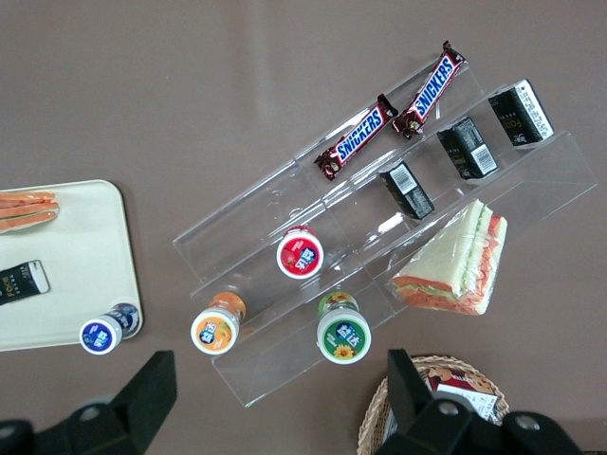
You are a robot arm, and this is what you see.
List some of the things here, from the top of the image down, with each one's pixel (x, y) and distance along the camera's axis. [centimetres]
1. chocolate candy bar: [518, 108], 43.5 cm
2. chocolate candy bar: [411, 122], 52.9 cm
3. chocolate candy bar: [463, 142], 43.4 cm
4. chocolate candy bar: [334, 158], 53.4 cm
5. chocolate candy bar: [402, 185], 44.2 cm
6. wrapped sandwich: [24, 209], 54.3 cm
7. clear plastic tray: [365, 237], 59.1 cm
8. white tray: [84, 253], 60.1 cm
9. wrapped sandwich: [456, 269], 35.3 cm
10. white plastic bottle: [343, 336], 37.3 cm
11. wicker basket: [371, 432], 58.6 cm

